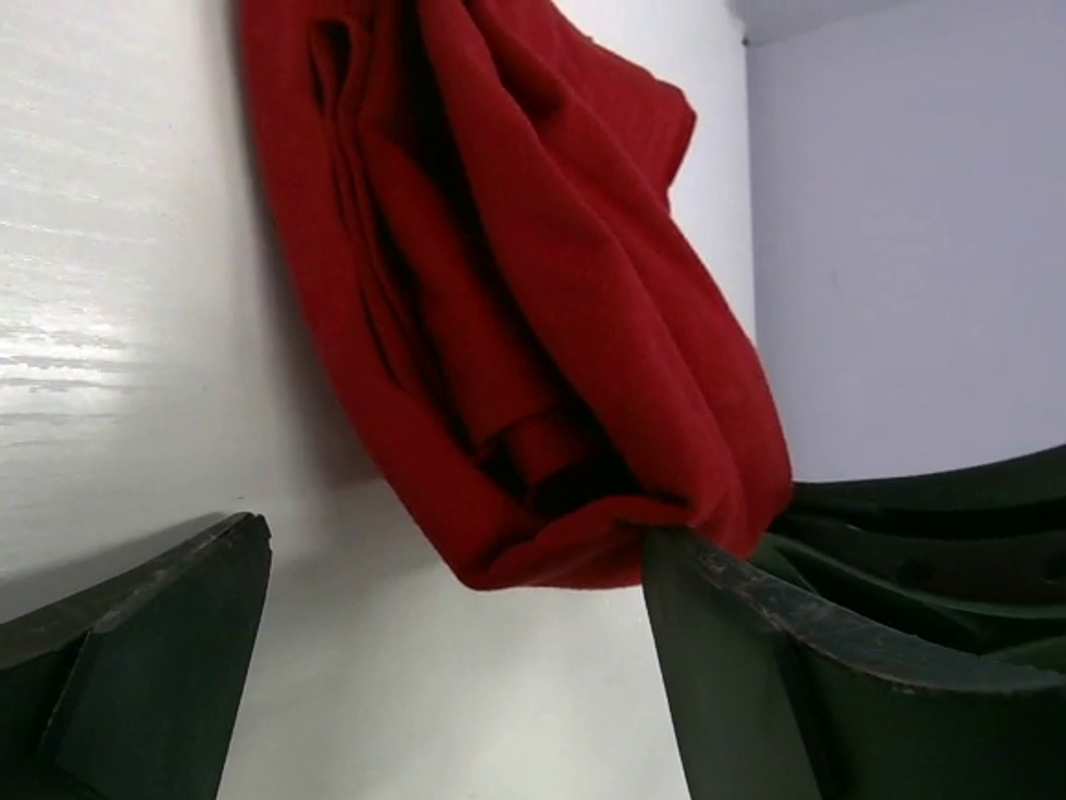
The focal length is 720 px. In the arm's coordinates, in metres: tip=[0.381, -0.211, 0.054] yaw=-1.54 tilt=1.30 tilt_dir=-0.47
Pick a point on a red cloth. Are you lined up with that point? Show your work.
Red cloth: at (542, 366)
Where the gripper would land if it went straight down: (303, 530)
Error right in the image ≈ 0.013 m
Error up in the image ≈ 0.036 m
Image right, in the arm's axes = (cos(yaw), sin(yaw)) = (cos(-1.54), sin(-1.54)) = (0.031, -1.000)
Image up, in the arm's axes = (-sin(yaw), cos(yaw)) = (1.000, 0.031)
Move = error right × image right + error up × image up = 0.013 × (0.031, -1.000) + 0.036 × (1.000, 0.031) = (0.036, -0.012) m
Goal = tip + move = (0.381, -0.211) + (0.036, -0.012) = (0.417, -0.223) m
Distance to move = √(0.036² + (-0.012)²) = 0.038 m
Lined up (within 0.02 m)? 0.038 ≥ 0.02, so no
